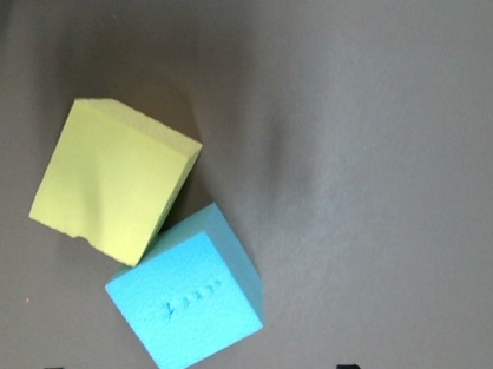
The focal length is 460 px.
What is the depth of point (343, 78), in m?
0.253
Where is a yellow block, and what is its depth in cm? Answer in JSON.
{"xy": [118, 169], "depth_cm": 21.2}
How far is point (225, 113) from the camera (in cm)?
26.1
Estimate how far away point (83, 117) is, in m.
0.207
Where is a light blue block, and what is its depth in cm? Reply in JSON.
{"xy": [189, 300], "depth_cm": 22.5}
